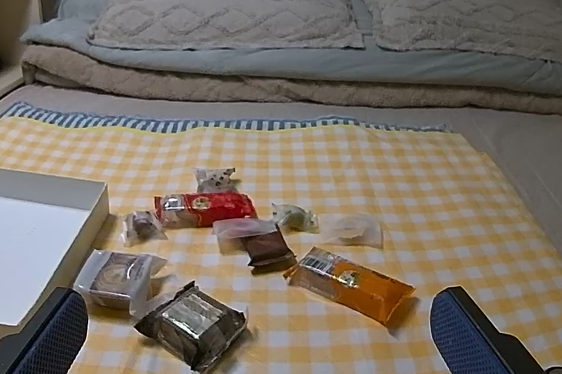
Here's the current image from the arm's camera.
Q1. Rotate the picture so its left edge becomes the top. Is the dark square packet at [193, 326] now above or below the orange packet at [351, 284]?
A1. Above.

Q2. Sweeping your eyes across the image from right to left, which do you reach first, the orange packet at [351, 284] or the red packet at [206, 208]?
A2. The orange packet.

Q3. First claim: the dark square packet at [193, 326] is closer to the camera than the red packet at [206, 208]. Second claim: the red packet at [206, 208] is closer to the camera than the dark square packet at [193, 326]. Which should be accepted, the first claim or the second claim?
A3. The first claim.

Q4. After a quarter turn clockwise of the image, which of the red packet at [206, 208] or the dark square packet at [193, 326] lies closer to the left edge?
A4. The dark square packet.

